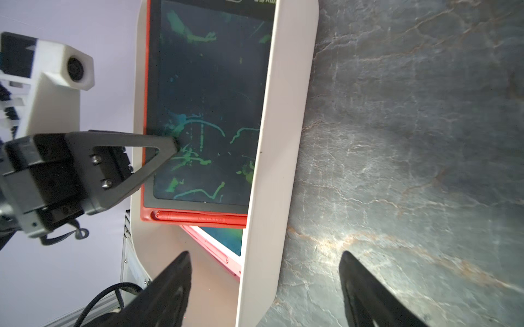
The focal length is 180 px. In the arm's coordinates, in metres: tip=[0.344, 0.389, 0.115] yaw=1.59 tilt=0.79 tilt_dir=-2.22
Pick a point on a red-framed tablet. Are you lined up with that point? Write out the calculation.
Red-framed tablet: at (208, 39)
Spot straight below the gripper: (330, 216)
Offset right in the image ≈ -0.086 m
Offset up in the image ≈ 0.153 m
Image right, in the arm's axes = (cos(yaw), sin(yaw)) = (cos(1.59), sin(1.59)) = (-0.019, 1.000)
Image up, in the arm's axes = (-sin(yaw), cos(yaw)) = (-1.000, -0.019)
Move = offset right × image right + offset up × image up = -0.086 × (-0.019, 1.000) + 0.153 × (-1.000, -0.019) = (-0.151, -0.089) m
Target = tip + move = (0.344, 0.389) + (-0.151, -0.089) = (0.193, 0.300) m
Distance to move = √((-0.151)² + (-0.089)²) = 0.175 m
Lined up (within 0.02 m)? 0.175 ≥ 0.02, so no
